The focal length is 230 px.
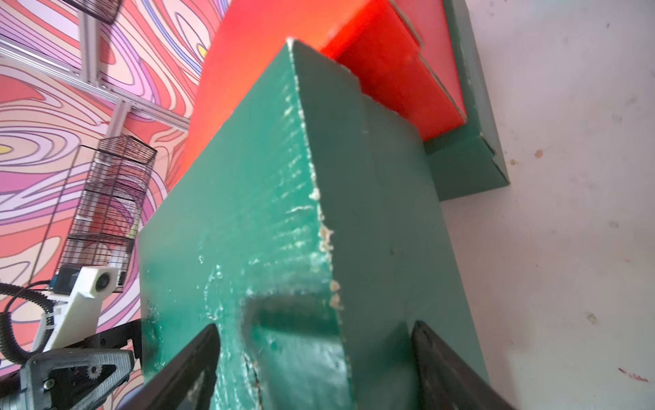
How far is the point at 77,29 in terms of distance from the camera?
560mm

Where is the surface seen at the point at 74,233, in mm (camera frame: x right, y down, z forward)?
(-601, 66, 568)

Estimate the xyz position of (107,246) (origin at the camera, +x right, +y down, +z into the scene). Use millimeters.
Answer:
(-546, 102, 599)

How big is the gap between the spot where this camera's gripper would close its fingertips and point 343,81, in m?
0.100

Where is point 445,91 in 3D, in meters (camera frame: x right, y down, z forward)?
(0.081, -0.066, 0.145)

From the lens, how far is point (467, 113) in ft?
0.553

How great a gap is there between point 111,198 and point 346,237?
804mm

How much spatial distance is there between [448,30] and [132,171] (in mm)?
827

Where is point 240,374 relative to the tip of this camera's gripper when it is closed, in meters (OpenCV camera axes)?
(-0.036, 0.022, 0.011)

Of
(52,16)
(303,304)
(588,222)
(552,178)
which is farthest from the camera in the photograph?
(52,16)

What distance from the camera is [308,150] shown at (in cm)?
7.5

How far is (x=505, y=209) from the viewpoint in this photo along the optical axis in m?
0.235

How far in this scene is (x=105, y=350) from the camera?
21.8 cm

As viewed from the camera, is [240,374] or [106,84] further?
[106,84]

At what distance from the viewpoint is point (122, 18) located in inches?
21.12

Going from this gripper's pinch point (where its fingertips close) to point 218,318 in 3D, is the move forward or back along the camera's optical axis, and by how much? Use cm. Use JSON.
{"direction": "forward", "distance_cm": 2.9}

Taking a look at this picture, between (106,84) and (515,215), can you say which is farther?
(106,84)

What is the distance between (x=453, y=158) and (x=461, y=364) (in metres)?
0.161

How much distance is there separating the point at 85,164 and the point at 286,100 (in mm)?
829

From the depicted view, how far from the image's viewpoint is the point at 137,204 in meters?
0.678

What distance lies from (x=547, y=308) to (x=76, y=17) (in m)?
0.968

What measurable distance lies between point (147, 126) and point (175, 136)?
3.13 inches

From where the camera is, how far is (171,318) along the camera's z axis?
189 millimetres

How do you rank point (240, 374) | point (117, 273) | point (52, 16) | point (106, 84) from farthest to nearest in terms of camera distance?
point (106, 84) → point (52, 16) → point (117, 273) → point (240, 374)

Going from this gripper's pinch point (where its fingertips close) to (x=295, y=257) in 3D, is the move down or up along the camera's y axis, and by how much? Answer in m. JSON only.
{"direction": "up", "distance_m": 0.034}

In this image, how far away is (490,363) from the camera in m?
0.216

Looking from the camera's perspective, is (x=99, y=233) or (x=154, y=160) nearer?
(x=99, y=233)
